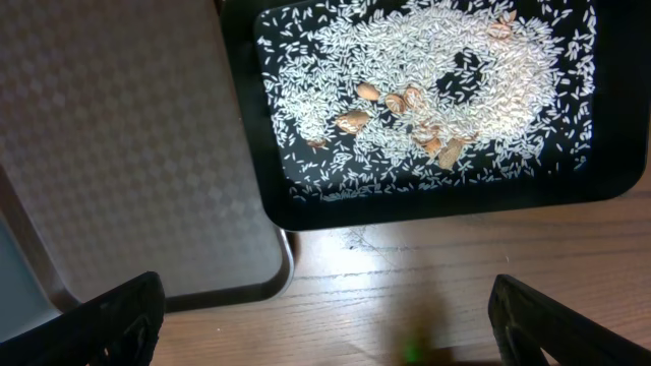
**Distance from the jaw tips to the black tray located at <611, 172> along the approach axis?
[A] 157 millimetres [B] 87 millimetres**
[A]

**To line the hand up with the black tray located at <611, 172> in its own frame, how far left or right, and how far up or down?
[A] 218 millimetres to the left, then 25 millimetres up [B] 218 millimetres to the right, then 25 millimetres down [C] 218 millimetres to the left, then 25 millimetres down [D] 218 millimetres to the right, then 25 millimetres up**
[B]

